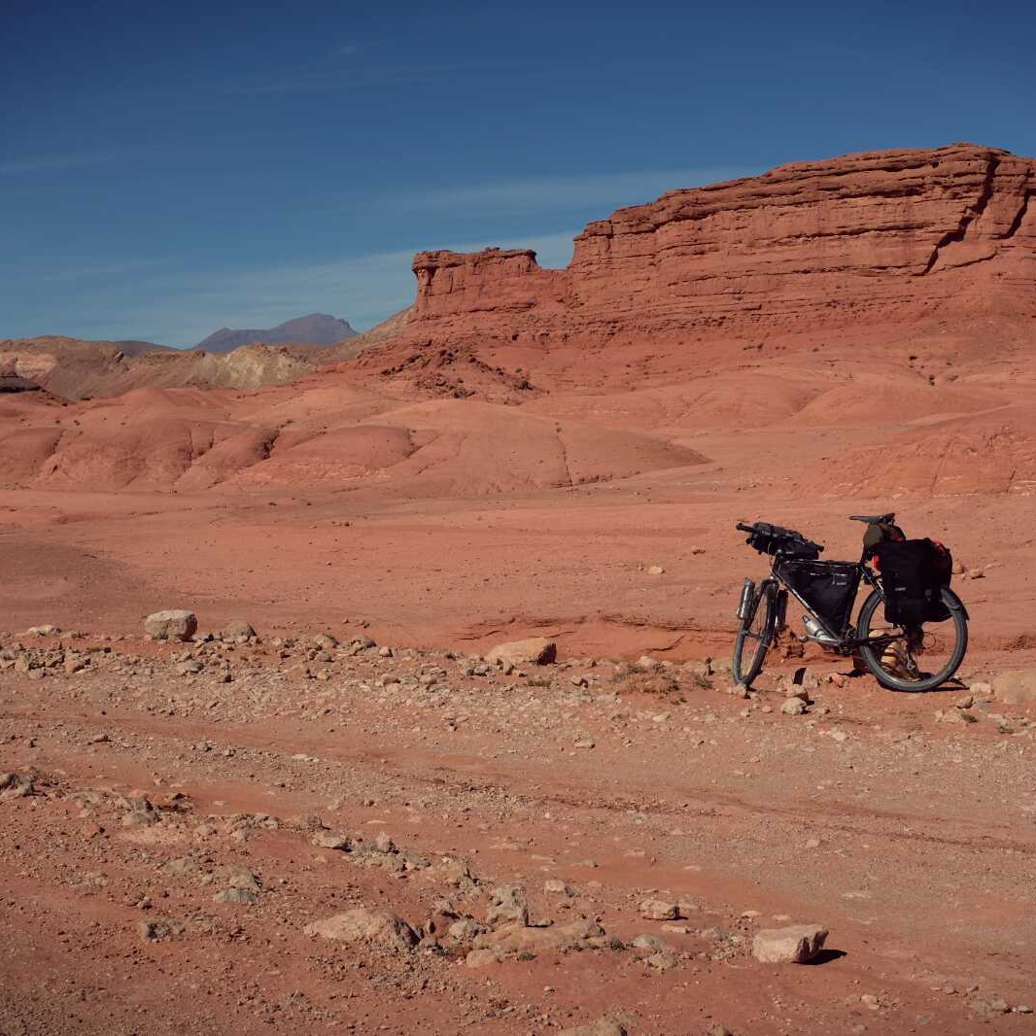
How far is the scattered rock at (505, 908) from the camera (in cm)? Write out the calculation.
Edges: (486, 910), (530, 910)
Real size ~ 17.5 cm
Size in the image = 530 - 486 = 44 px
Focal length ~ 1190 px
Distance = focal length * real size / size in the image = 1190 * 17.5 / 44 = 473.3 cm
